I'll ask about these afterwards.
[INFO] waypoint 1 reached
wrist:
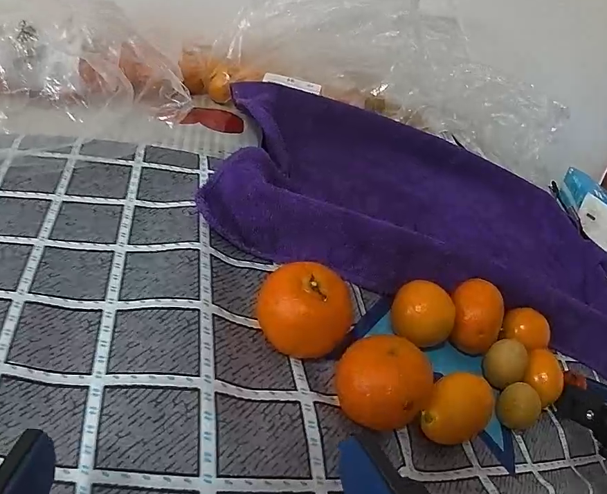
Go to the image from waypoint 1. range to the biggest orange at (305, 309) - 16.9 cm
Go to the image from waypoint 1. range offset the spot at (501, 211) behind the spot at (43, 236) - 21.5 cm
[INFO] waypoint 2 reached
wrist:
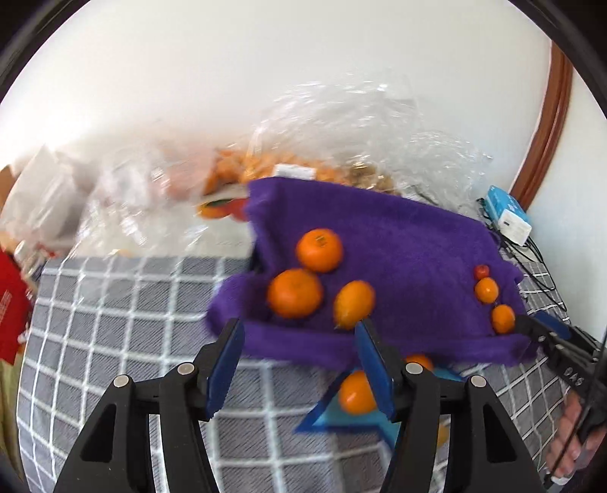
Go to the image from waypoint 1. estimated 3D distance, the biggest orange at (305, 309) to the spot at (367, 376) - 3.6 cm
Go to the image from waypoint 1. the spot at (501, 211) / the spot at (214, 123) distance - 28.8 cm
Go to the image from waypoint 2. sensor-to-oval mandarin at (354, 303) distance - 17.8 cm
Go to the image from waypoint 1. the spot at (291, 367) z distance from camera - 17.9 cm
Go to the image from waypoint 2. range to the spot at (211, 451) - 11.2 cm
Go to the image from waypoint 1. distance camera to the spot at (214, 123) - 35.6 cm
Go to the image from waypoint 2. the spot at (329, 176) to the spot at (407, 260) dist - 15.5 cm
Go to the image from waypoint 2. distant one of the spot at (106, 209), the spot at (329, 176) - The spot at (329, 176)
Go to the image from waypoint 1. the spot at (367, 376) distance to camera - 15.6 cm
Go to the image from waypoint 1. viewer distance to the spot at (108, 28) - 31.4 cm
